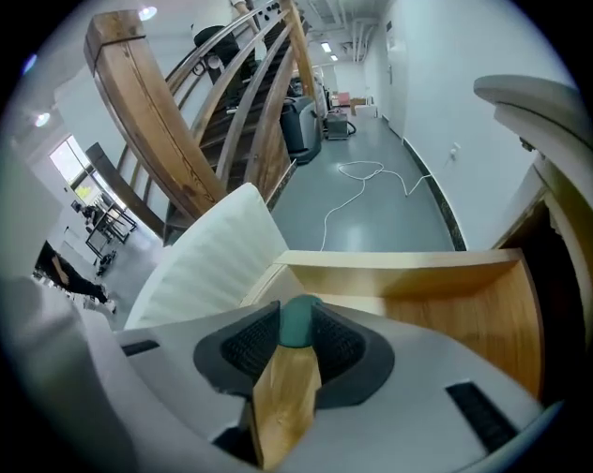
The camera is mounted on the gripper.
| measured depth of the drawer located at 401,275 (mm) | 119 |
| spatial distance the spot at pixel 425,204 to the drawer located at 401,275 (mm) | 1162 |
| the spot at pixel 334,285–the spot at pixel 206,293 distance (mm) | 135 |
| far object the spot at pixel 172,291 vs the spot at pixel 334,285 | spot at pixel 334,285 |
| lens-to-spot at pixel 213,267 distance (mm) | 87 |
